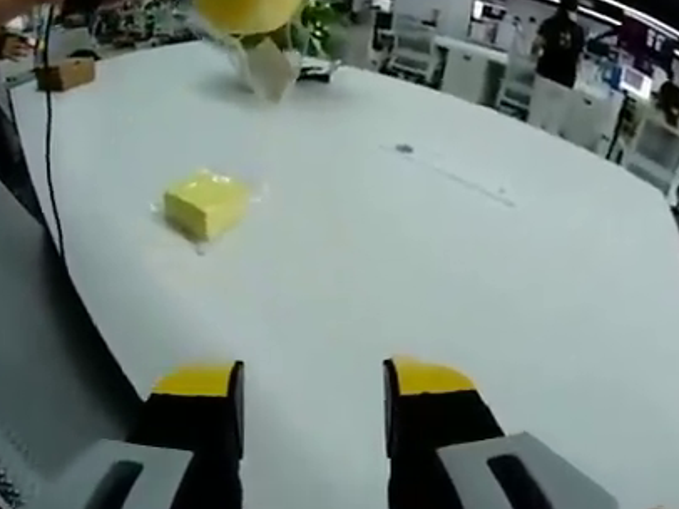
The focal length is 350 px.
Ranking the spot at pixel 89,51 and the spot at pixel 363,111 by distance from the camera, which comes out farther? The spot at pixel 89,51 is more distant.
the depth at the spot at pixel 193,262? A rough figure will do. That's 37 cm.
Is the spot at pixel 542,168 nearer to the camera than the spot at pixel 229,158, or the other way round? Should be the spot at pixel 229,158.
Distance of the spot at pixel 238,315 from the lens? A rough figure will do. Roughly 33 cm from the viewpoint.
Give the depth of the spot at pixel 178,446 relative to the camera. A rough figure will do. Estimated at 7 cm.
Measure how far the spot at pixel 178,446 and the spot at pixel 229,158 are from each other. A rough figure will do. Looks like 56 cm.
